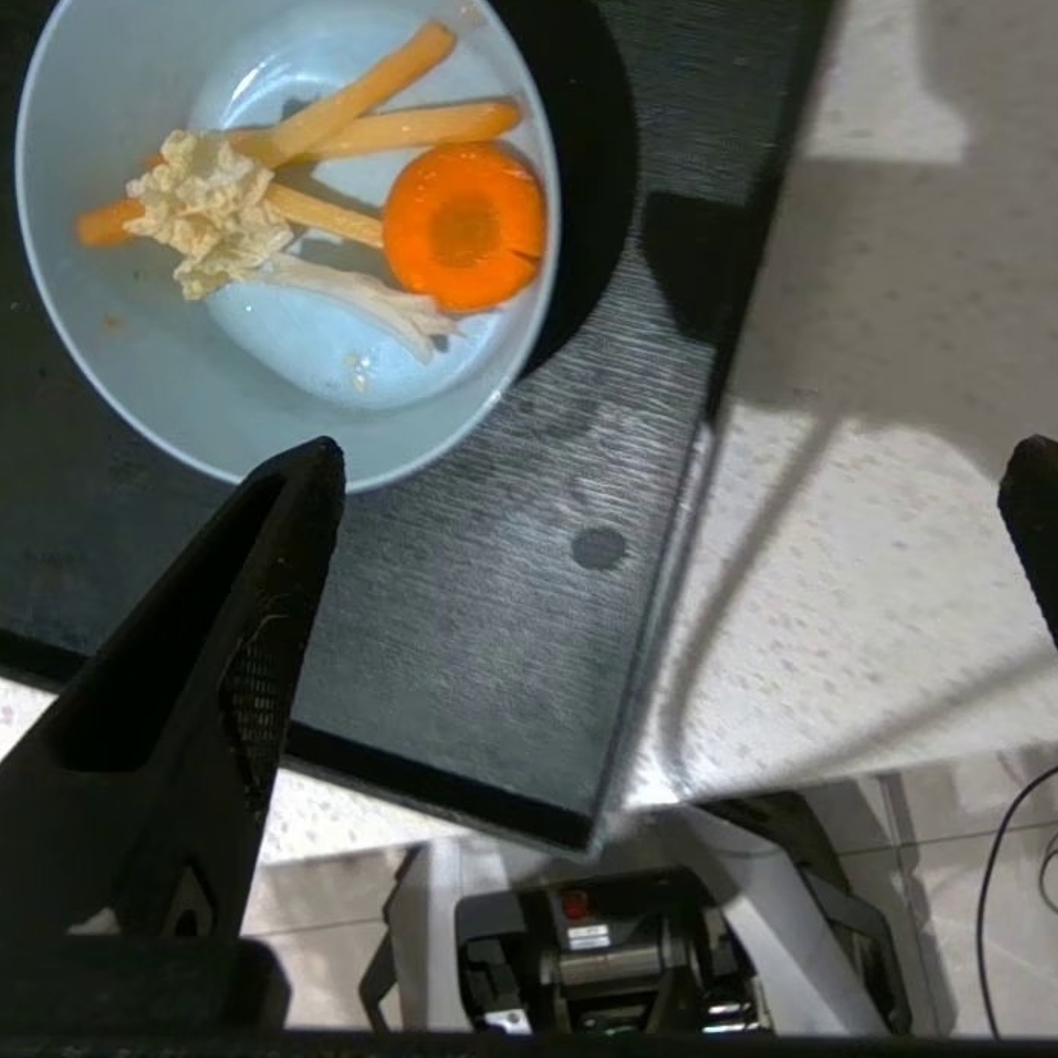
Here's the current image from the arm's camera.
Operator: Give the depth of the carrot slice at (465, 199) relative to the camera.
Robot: 8.6 in
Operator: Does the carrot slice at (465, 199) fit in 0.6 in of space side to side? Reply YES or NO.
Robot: NO
